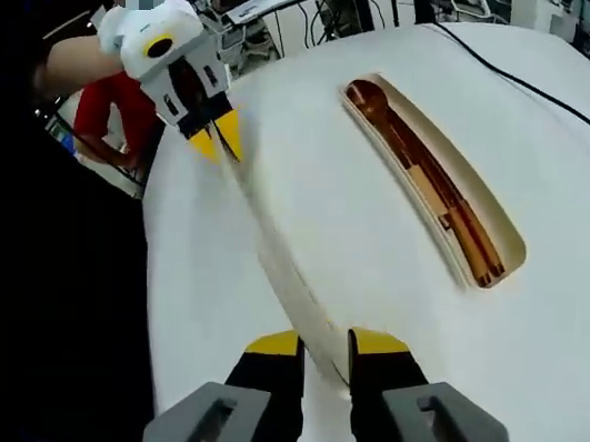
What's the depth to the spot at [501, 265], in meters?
0.107 m

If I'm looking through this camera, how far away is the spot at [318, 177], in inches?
8.0 in

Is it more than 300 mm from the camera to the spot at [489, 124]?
no

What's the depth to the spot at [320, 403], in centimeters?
12.2 cm

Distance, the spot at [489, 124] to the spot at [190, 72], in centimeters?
30.0 cm

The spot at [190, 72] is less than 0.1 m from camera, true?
no

